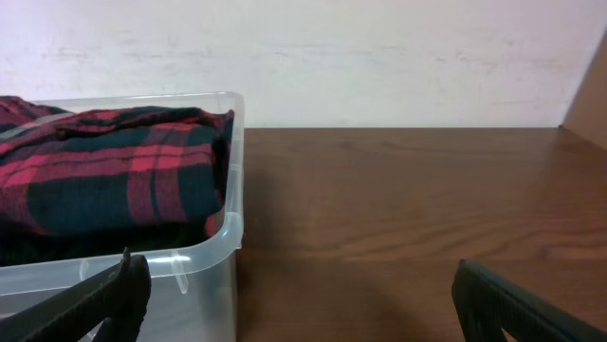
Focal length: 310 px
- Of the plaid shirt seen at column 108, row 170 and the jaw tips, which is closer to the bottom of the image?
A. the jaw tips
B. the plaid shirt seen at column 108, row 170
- A
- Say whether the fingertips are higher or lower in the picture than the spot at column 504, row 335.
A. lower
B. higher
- B
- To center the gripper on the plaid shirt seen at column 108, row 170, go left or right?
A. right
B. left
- B
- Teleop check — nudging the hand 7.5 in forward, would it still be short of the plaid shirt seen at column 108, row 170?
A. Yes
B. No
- B
